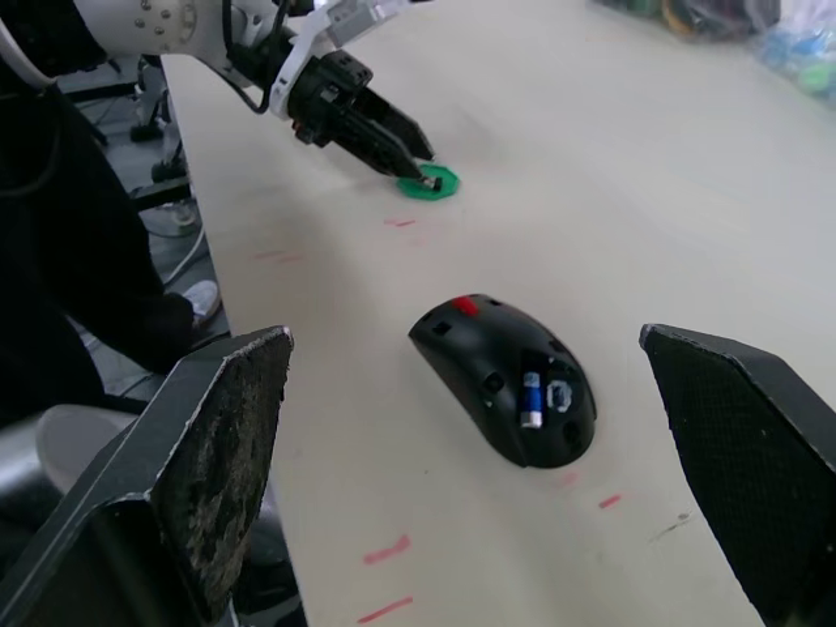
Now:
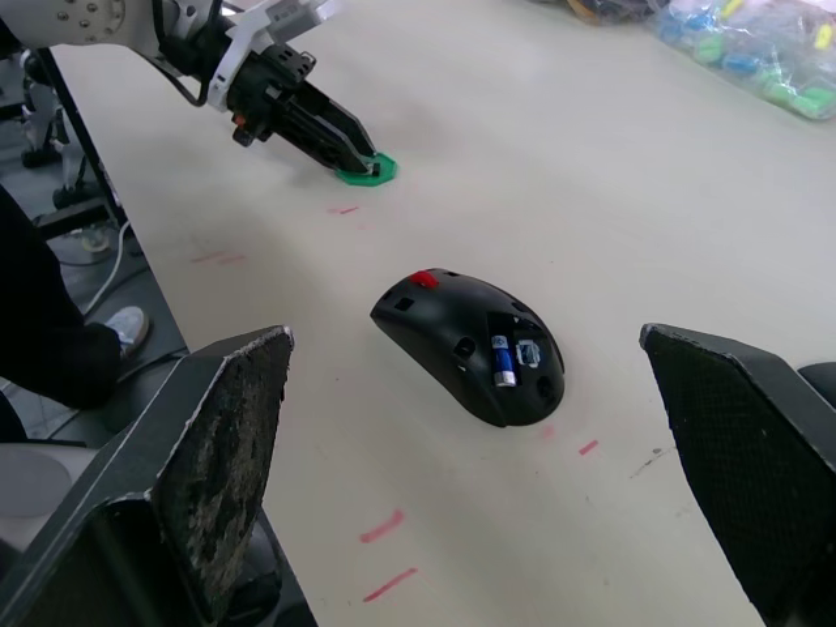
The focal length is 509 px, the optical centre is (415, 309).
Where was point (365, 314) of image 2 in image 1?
[404, 333]
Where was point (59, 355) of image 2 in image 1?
[138, 320]
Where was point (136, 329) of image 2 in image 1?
[209, 303]
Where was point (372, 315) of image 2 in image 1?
[411, 335]
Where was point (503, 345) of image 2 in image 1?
[535, 384]
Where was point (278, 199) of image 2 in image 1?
[340, 205]
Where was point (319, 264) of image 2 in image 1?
[368, 275]
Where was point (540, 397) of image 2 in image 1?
[565, 442]
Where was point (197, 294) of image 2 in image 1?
[251, 292]
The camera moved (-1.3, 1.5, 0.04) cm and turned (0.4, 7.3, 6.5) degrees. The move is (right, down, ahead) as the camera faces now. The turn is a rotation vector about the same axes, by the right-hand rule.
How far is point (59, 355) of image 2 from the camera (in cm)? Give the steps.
In image 1: (138, 320)
Lens distortion: small
Corrected for the turn = (138, 320) rotated by (-0.4, -7.3, -6.5) degrees = (51, 362)
Shift in x = 51 − 59 = -8 px, too small to triangulate
Depth by eye ≈ 96.0 cm
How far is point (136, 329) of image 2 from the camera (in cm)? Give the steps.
In image 1: (209, 303)
Lens distortion: small
Corrected for the turn = (209, 303) rotated by (-0.4, -7.3, -6.5) degrees = (130, 335)
Shift in x = 130 − 136 = -6 px, too small to triangulate
Depth by eye ≈ 117.5 cm
